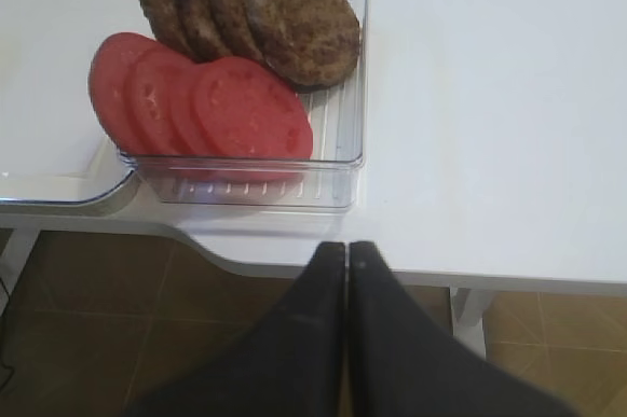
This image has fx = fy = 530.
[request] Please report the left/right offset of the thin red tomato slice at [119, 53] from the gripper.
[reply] That's 12.5 centimeters to the left.
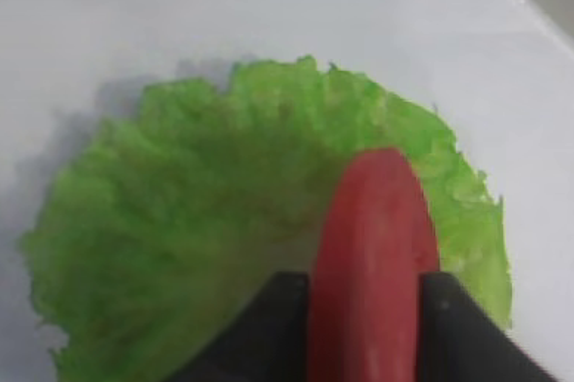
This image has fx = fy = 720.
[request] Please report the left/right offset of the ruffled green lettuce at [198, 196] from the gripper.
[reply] That's 4.1 centimeters to the left.
